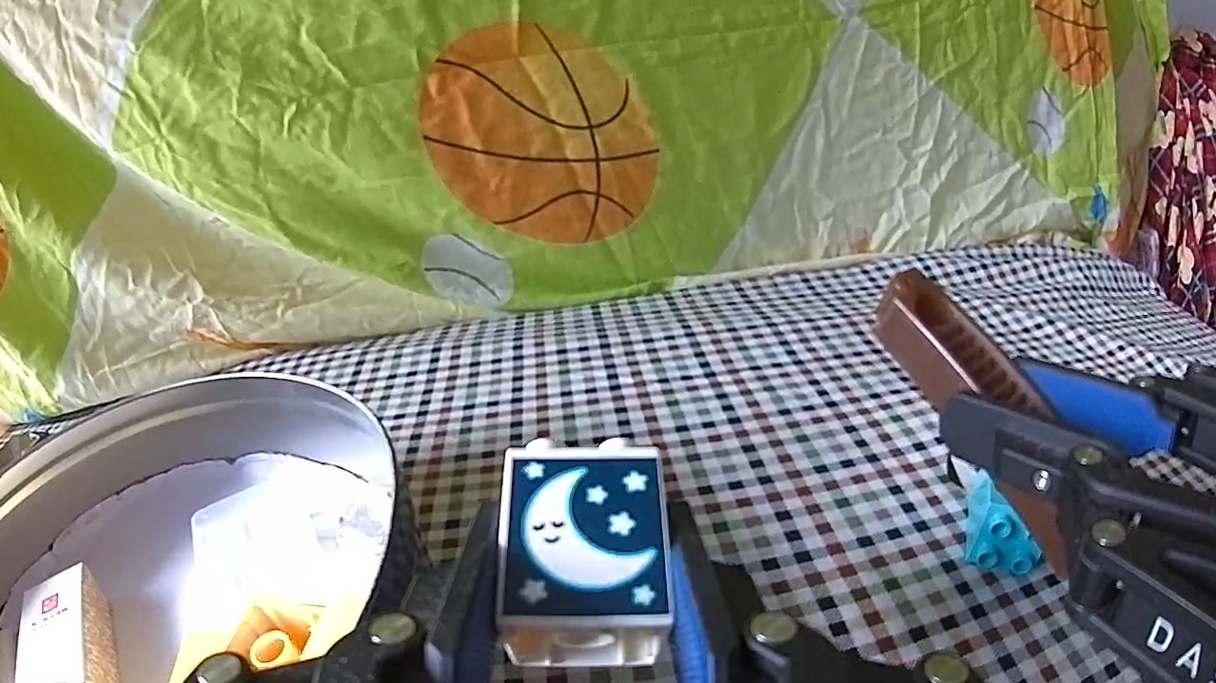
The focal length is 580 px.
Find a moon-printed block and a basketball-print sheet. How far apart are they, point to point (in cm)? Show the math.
Moon-printed block: pixel (585, 514), depth ~ 10.6 cm
Basketball-print sheet: pixel (246, 37), depth ~ 27.8 cm
Gap across the image ~ 31.9 cm
Depth gap = 27.8 - 10.6 = 17.2 cm
Total distance = sqrt(gap across the image**2 + depth gap**2) = sqrt(31.9**2 + 17.2**2) = 36.2 cm
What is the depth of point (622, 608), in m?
0.09
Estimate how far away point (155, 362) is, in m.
0.38
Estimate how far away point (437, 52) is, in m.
0.31
